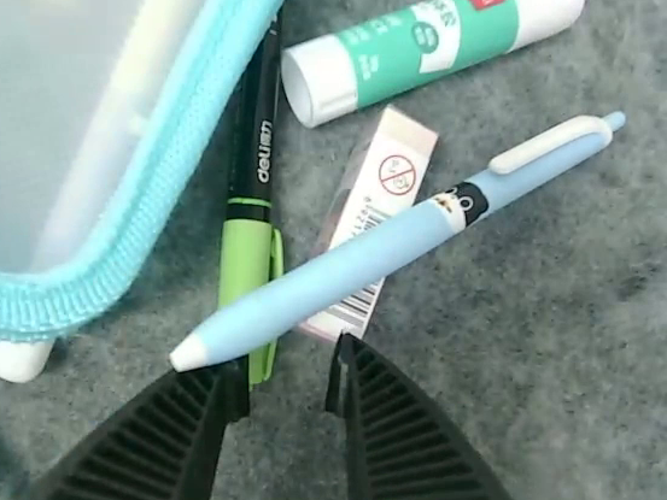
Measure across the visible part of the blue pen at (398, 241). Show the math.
True span: about 1.1 cm
Edge pixels: (387, 219), (410, 262)
Span in the image = sqrt((410 - 387)^2 + (262 - 219)^2) = 49 px
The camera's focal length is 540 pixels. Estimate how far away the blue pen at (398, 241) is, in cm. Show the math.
Distance from the camera = focal length * true span / span in the image = 540 * 1.1 / 49 = 12.1 cm
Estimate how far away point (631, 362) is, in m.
0.15
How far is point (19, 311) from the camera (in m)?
0.10
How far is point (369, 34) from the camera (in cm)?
13.2
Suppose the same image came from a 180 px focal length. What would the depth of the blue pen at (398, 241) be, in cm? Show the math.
Distance from the camera = focal length * true span / span in the image = 180 * 1.1 / 49 = 4.0 cm
